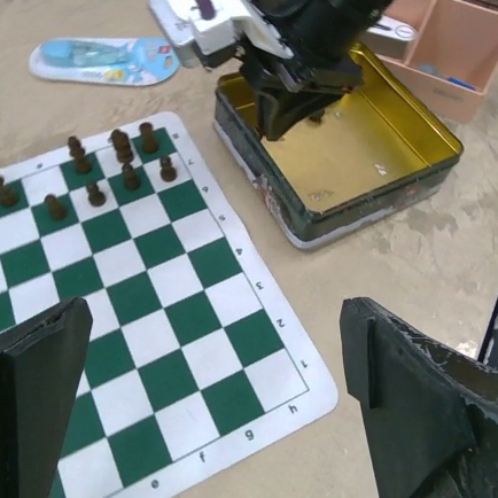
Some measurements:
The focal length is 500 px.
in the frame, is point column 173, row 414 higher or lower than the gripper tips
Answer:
lower
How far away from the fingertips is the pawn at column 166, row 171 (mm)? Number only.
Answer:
335
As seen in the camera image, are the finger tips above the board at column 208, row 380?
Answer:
yes
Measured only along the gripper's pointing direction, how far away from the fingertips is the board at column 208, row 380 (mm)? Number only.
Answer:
86
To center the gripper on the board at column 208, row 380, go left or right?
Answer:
left
